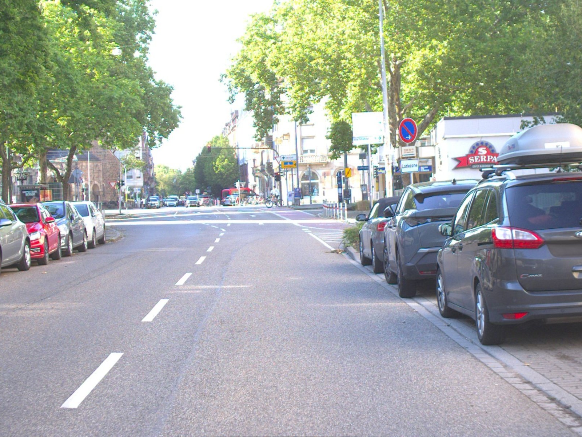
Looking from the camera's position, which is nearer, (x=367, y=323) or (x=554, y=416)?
(x=554, y=416)

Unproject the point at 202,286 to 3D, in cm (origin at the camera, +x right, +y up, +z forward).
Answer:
(-144, -108, 2018)

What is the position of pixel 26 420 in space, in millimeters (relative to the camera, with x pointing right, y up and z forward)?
(-1772, -1341, 8339)

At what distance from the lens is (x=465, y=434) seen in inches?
314

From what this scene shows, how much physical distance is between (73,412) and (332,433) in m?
1.87

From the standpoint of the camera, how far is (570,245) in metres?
11.6

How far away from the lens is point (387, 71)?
6245cm

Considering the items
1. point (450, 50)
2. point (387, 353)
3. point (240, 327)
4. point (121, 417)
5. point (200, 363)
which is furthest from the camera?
point (450, 50)

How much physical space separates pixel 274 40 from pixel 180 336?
58.7 meters

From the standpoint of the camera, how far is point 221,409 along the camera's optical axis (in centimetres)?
885

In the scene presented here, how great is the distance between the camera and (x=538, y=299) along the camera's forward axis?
37.9 ft

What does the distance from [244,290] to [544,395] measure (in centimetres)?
1024

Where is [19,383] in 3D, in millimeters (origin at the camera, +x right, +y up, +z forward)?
(-2166, -1305, 9916)

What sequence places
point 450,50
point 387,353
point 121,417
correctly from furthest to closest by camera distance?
point 450,50 > point 387,353 > point 121,417

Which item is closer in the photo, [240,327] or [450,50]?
[240,327]

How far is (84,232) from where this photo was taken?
3355 cm

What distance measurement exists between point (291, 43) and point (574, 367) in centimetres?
5378

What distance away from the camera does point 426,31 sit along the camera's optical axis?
205 ft

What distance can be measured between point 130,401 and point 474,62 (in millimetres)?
54870

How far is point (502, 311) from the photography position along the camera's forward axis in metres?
11.7

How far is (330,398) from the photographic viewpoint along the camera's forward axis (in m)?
9.30

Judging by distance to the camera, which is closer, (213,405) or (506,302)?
(213,405)

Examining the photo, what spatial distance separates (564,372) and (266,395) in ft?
9.11
